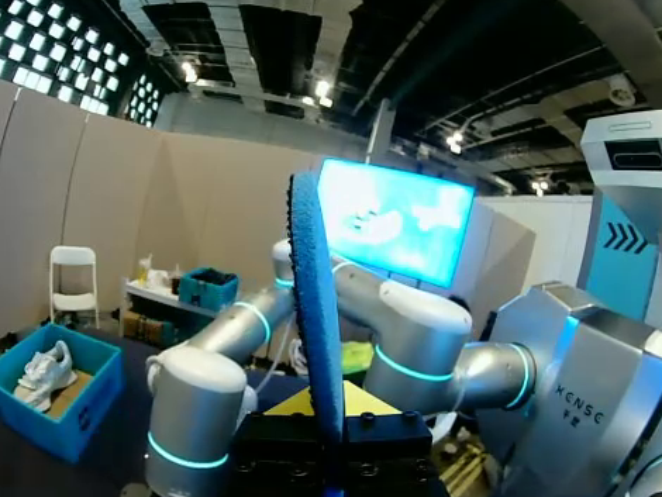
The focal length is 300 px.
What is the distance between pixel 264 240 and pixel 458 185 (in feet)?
5.050

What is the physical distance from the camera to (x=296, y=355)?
5.623 ft

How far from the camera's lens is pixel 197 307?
1687 millimetres

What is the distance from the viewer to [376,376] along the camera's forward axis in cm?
37.9

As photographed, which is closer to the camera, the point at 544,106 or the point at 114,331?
the point at 114,331

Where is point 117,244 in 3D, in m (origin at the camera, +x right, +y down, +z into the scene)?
(-1.978, -0.075, 2.252)

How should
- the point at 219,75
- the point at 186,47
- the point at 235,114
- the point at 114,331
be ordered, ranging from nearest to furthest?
the point at 114,331 → the point at 186,47 → the point at 219,75 → the point at 235,114

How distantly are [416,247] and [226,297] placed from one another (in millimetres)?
1240

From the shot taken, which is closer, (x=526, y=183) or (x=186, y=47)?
(x=186, y=47)

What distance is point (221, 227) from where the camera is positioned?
241.2 centimetres

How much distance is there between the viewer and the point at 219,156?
92.97 inches

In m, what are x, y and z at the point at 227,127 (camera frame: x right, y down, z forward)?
(-2.636, -3.128, 6.869)

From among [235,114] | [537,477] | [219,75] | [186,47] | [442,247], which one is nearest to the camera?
[537,477]

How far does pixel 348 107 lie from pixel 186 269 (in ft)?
18.349

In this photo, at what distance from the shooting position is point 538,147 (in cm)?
524.2

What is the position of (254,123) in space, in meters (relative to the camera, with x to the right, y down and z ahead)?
(-1.938, -3.197, 6.921)

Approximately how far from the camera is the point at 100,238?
2.077m

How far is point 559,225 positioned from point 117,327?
14.638 feet

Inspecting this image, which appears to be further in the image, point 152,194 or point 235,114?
point 235,114

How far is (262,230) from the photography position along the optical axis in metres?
2.392

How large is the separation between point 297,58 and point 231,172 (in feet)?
13.478

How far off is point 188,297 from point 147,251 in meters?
1.205

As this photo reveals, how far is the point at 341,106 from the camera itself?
6.503 metres
